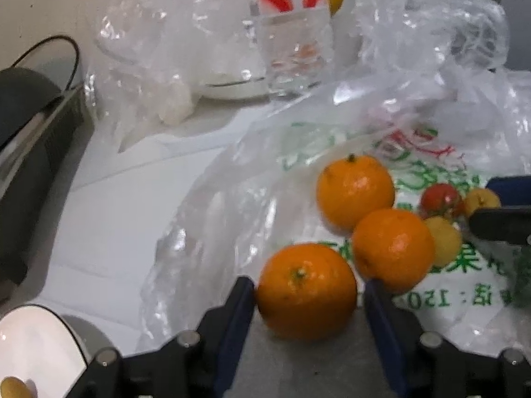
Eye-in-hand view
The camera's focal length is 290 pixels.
If this image were projected onto a thin translucent screen, which side of the red tomato at (441, 200) would the orange at (306, 295) seem to be on, right or left, to someone standing beside the projector? Return JSON.
Answer: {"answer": "left"}
Reading the picture like a line of English text, which of the orange at (306, 295) or the red tomato at (441, 200) would you reach last? Return JSON.
Answer: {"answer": "the red tomato"}
